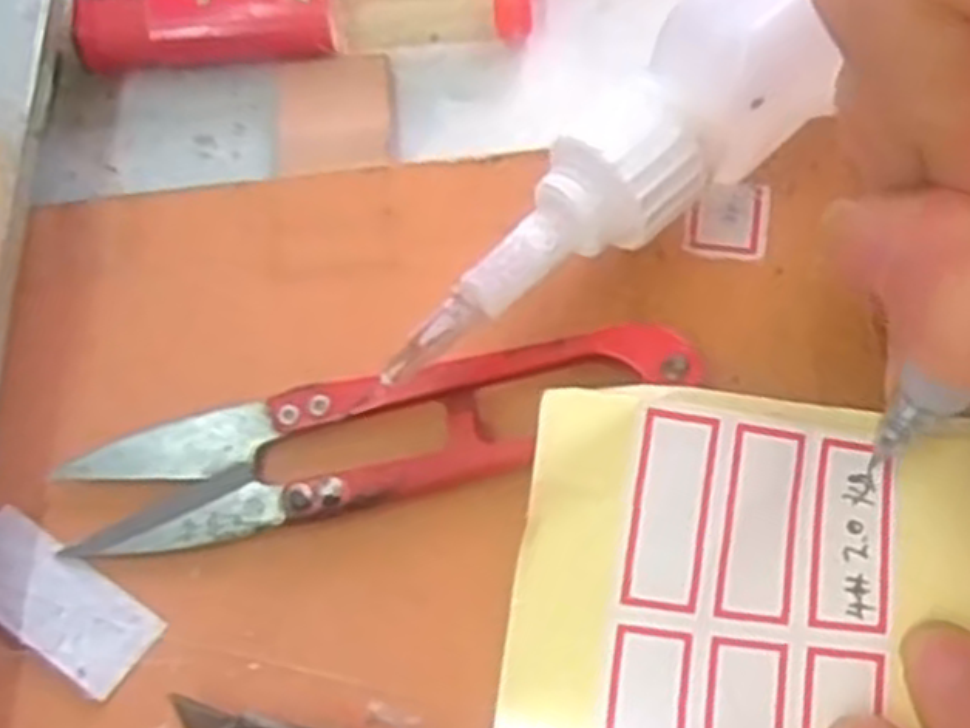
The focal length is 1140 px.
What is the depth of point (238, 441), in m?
0.178
